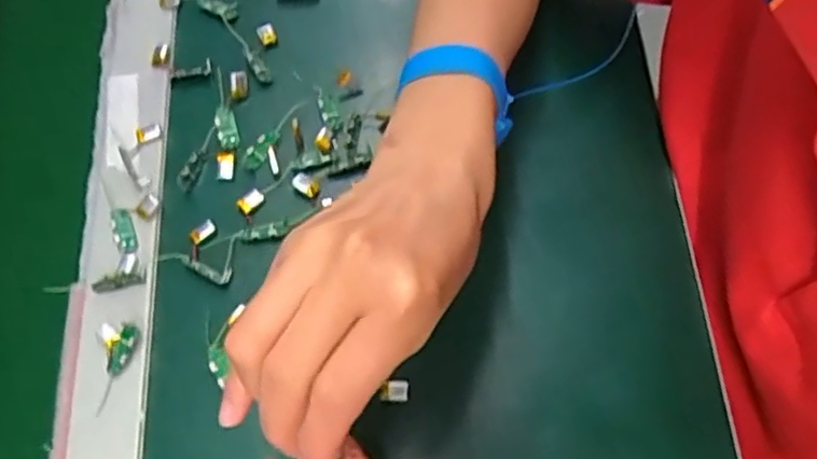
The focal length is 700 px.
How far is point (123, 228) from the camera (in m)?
0.404
